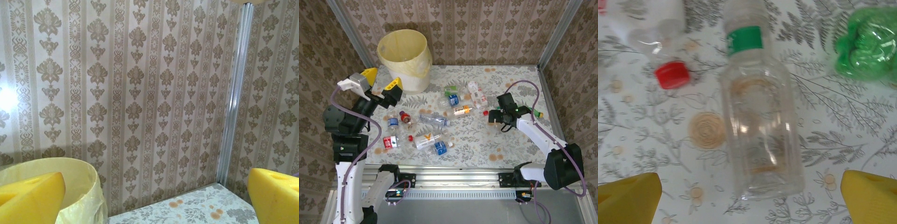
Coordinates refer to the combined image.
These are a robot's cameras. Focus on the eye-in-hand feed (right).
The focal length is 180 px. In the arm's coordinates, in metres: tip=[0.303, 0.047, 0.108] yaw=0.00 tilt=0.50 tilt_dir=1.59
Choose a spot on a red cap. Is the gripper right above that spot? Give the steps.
Red cap: at (672, 74)
Spot straight below the gripper: (750, 152)
Error right in the image ≈ -0.071 m
Error up in the image ≈ 0.075 m
Image right, in the arm's axes = (cos(yaw), sin(yaw)) = (cos(0.00), sin(0.00)) = (1.000, 0.000)
Image up, in the arm's axes = (-sin(yaw), cos(yaw)) = (0.000, 1.000)
Move = error right * image right + error up * image up = -0.071 * (1.000, 0.000) + 0.075 * (0.000, 1.000) = (-0.071, 0.075) m
Target = tip + move = (0.303, 0.047) + (-0.071, 0.075) = (0.232, 0.122) m
Distance to move = sqrt((-0.071)^2 + 0.075^2) = 0.103 m
Lined up (within 0.02 m)? 0.103 >= 0.02, so no
